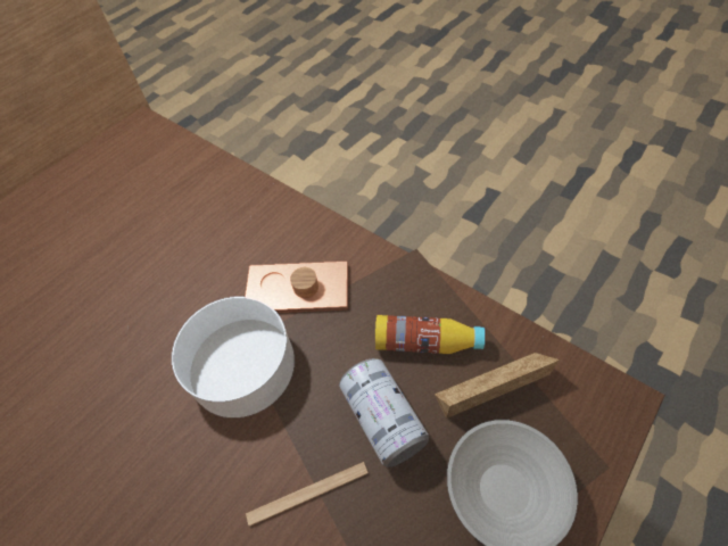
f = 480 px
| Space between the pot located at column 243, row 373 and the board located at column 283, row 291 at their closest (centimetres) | 1.0 cm |
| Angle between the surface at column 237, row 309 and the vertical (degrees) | 0 degrees |
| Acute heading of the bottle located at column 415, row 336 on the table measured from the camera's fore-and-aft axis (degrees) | 80 degrees |
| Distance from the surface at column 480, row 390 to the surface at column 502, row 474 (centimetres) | 10.3 cm |
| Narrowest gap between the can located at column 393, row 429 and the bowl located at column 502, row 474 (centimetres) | 3.2 cm |
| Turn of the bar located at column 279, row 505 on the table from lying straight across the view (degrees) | 22 degrees |
